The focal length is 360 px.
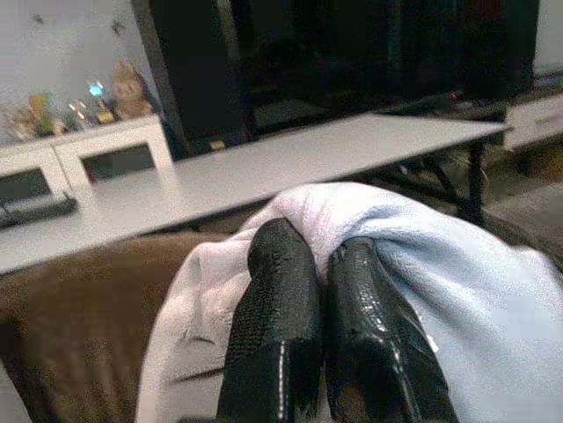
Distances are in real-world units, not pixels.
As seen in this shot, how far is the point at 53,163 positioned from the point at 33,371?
2.989 feet

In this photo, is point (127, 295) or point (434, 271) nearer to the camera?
point (434, 271)

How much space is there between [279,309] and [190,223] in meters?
0.693

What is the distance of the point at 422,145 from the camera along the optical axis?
910 millimetres

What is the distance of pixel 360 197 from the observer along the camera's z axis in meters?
0.091

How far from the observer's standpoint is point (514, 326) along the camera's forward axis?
0.089 m

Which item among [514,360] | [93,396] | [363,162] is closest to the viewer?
[514,360]

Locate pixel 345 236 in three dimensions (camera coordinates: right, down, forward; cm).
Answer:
(1.4, 0.6, 8.4)

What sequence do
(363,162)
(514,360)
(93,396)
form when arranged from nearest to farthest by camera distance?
(514,360)
(93,396)
(363,162)

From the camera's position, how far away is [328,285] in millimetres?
76

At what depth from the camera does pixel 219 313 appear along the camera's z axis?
4.40 inches

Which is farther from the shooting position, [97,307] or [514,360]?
[97,307]

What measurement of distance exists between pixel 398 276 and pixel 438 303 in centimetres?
1.2

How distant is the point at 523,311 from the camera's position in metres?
0.091

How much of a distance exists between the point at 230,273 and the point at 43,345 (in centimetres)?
57.4

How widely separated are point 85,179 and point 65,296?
0.834 metres

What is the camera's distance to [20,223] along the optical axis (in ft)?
3.046

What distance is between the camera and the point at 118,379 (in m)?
0.543

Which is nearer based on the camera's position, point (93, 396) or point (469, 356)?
point (469, 356)

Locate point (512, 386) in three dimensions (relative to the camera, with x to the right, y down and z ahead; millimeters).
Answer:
(54, 41, 85)

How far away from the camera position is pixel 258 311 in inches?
2.56

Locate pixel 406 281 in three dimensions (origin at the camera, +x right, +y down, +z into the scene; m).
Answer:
(0.031, 0.018, 0.092)

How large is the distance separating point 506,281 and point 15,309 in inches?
26.38
